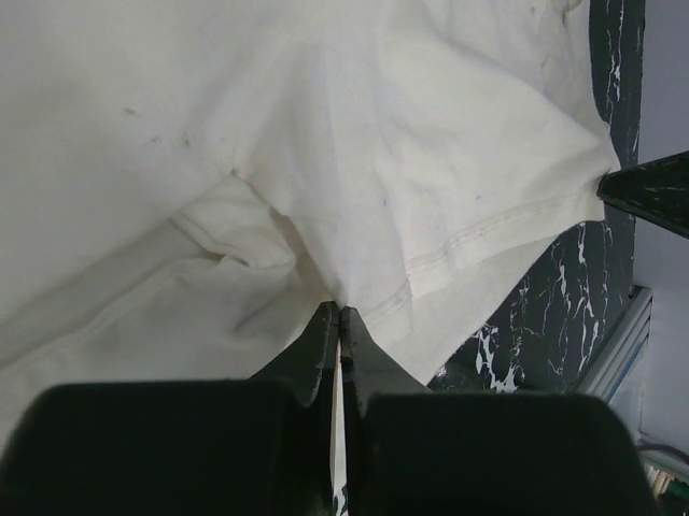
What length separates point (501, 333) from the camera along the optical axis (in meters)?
0.28

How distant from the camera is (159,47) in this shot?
10.7 centimetres

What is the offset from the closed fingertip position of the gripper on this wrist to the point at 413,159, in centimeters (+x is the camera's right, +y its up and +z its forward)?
(3.0, 6.2, 2.4)

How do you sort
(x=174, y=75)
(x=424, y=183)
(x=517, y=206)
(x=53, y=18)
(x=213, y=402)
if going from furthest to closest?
(x=517, y=206) > (x=424, y=183) > (x=174, y=75) > (x=53, y=18) > (x=213, y=402)

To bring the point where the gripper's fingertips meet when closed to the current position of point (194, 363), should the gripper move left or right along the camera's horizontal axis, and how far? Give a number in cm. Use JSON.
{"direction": "left", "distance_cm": 4.5}

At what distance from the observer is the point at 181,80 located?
0.11 m

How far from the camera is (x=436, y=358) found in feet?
0.71

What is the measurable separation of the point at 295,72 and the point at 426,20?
0.07 m

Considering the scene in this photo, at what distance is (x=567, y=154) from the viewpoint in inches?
8.44

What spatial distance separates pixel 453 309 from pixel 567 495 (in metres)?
0.19

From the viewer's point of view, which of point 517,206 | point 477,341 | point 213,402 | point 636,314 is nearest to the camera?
point 213,402

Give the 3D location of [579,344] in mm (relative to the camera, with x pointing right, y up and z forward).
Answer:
(214, -76, 381)

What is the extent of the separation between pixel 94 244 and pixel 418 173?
0.402ft

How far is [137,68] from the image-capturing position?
104 millimetres

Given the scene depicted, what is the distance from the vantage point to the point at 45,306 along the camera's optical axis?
10.2 centimetres

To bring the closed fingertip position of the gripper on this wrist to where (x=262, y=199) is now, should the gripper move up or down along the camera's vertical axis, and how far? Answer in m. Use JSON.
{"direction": "up", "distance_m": 0.039}

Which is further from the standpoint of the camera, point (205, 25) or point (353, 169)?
point (353, 169)

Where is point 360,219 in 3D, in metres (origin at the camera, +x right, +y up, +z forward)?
(0.005, 0.015, 0.154)

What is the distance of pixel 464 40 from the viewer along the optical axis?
0.18 meters

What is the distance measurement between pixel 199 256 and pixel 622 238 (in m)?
0.41

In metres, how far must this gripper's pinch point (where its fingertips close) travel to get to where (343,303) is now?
0.006

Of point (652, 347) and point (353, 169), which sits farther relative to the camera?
point (652, 347)

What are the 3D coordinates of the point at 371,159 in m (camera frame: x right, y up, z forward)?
(0.010, 0.038, 0.155)

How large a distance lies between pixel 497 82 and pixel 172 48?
5.53 inches

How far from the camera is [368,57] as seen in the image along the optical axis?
14.8cm

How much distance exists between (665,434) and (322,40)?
762 mm

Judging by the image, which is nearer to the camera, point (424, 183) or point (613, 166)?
point (424, 183)
